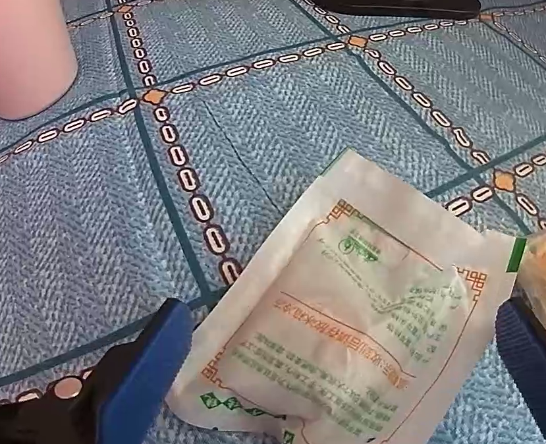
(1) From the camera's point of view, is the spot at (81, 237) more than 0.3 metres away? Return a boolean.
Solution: false
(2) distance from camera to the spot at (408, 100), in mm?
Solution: 197 millimetres
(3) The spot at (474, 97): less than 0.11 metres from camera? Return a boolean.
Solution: false
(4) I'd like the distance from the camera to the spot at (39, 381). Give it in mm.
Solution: 124 millimetres
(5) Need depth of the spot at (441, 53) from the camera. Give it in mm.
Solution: 224 millimetres
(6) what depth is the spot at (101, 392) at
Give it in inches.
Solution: 2.9 inches
